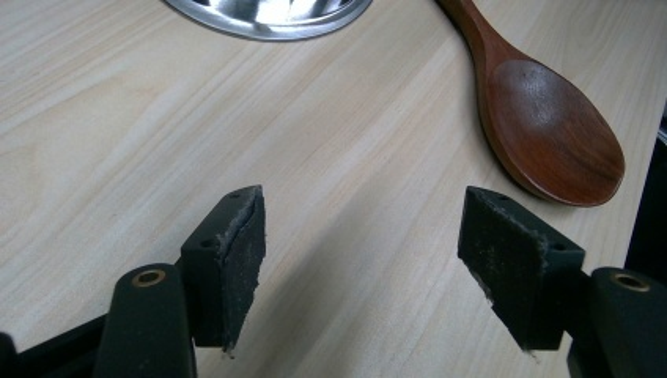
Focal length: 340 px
1. What is the direct line distance between the brown wooden spoon at 552,133 and the surface at 198,46? A rough figure will do. Don't use digits.
Nineteen centimetres.
2. In this picture, how far from the camera is the brown wooden spoon at 552,133? A rough figure will do. Don't use digits.
Nineteen centimetres.
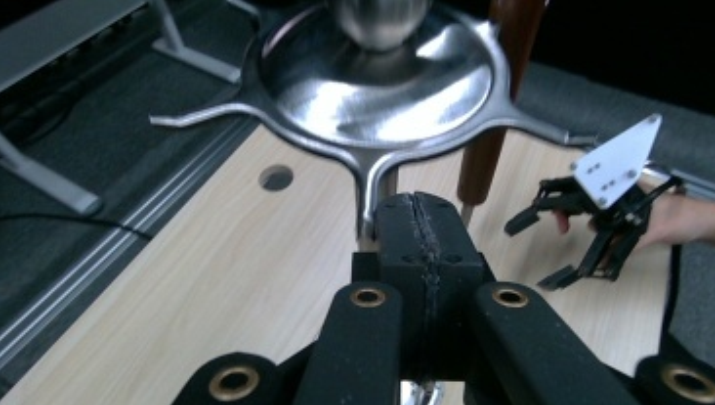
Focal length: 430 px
3. What is the direct line distance between the surface at 706,265 and the surface at 14,331? A rough figure will do. Don't use digits.
One hundred ninety-seven centimetres.
4. In this picture, how far from the camera is the surface at 14,331? A rough figure will do. Don't use digits.
One hundred twenty centimetres.
